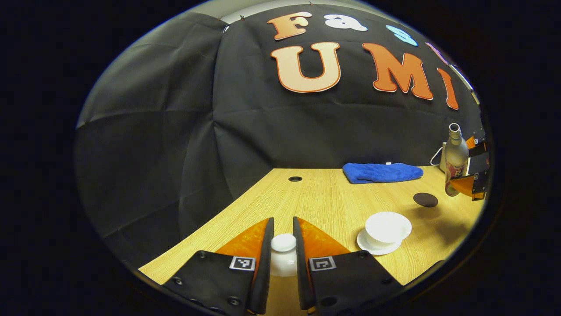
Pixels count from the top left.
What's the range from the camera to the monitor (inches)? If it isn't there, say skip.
skip

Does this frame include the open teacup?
yes

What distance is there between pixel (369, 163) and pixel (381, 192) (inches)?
10.1 inches

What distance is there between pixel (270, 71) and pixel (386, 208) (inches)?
28.8 inches

